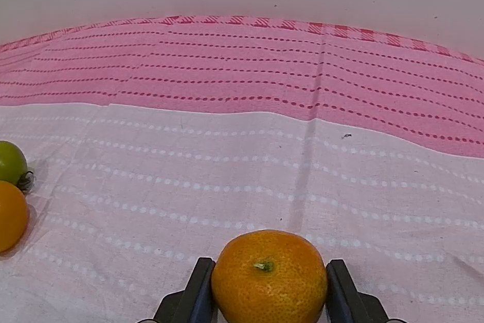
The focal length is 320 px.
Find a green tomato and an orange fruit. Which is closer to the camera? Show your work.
Green tomato: at (2, 160), depth ~ 13.2 cm
Orange fruit: at (267, 274), depth ~ 9.7 cm
Compare the depths: 9.7 < 13.2
Closer: orange fruit
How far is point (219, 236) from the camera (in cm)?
13.8
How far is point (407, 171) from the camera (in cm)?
16.3
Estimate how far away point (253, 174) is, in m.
0.160
